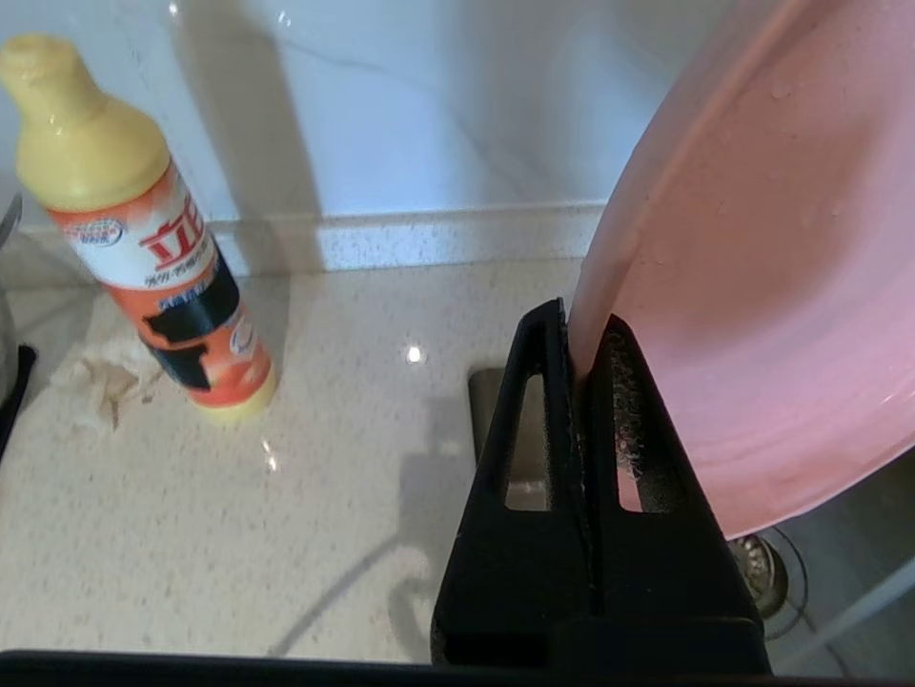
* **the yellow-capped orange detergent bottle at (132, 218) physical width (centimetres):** 6
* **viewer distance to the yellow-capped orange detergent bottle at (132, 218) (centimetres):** 28
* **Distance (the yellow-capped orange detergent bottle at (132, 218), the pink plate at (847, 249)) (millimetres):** 289
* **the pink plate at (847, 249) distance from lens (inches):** 7
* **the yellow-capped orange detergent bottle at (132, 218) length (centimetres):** 22
